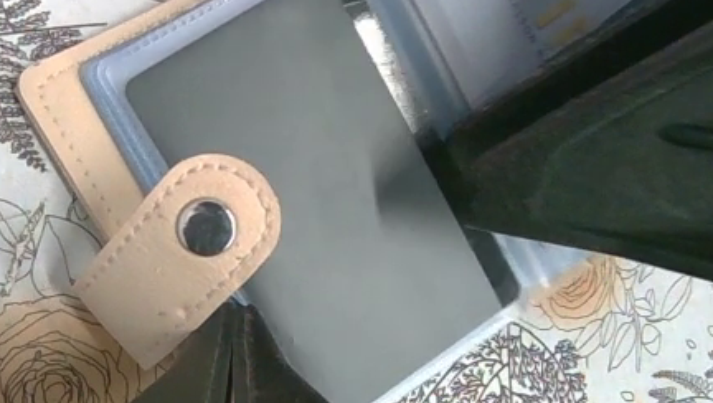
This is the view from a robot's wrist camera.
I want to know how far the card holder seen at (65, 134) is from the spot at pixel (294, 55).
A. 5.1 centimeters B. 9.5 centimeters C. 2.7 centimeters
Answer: A.
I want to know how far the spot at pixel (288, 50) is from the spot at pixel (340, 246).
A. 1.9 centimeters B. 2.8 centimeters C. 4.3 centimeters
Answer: C.
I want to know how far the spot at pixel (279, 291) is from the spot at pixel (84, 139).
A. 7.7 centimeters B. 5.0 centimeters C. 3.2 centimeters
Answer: B.
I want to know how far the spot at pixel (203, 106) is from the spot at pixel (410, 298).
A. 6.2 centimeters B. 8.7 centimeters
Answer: A.
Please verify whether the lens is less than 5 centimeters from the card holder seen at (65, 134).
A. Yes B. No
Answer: B.
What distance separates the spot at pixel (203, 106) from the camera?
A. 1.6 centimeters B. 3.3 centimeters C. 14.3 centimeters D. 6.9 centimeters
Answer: C.
